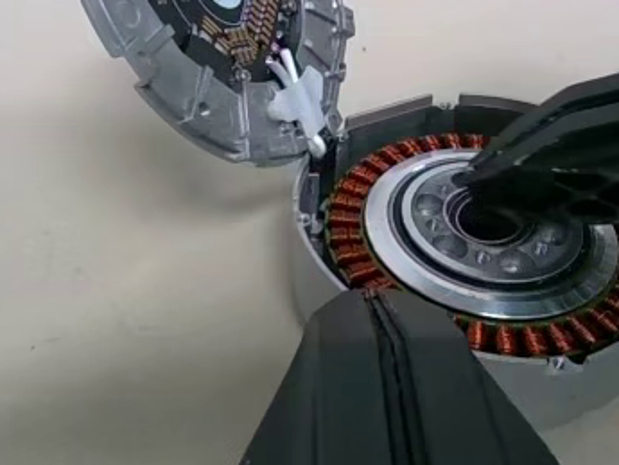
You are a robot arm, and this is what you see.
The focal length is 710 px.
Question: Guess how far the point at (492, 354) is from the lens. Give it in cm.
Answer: 13.2 cm

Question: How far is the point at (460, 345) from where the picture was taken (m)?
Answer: 0.079 m

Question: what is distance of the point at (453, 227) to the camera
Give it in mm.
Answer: 166 mm

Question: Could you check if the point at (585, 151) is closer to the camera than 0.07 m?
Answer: No

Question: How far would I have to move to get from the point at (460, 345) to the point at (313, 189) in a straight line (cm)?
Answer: 10.0 cm

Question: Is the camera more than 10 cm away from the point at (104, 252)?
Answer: Yes

